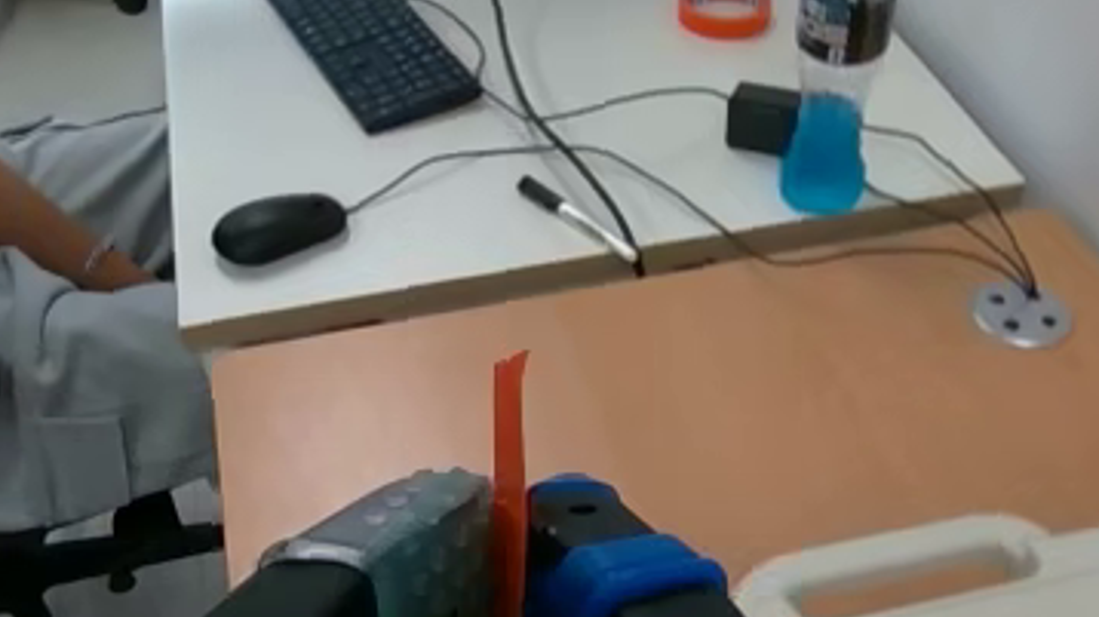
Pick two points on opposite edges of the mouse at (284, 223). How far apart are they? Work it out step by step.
Physical size ≈ 9.9 cm
Endpoints: (216, 251), (336, 203)
Size in pixels = √((336 - 216)² + (251 - 203)²) = 129 px
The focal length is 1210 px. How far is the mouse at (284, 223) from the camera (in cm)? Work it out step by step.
Depth = focal length × physical size / size in pixels = 1210 × 9.9 / 129 = 92.9 cm
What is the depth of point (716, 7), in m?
1.158
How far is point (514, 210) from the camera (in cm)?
96.3
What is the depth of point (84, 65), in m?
2.439
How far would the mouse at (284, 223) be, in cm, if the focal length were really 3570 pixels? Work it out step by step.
Depth = focal length × physical size / size in pixels = 3570 × 9.9 / 129 = 274.0 cm
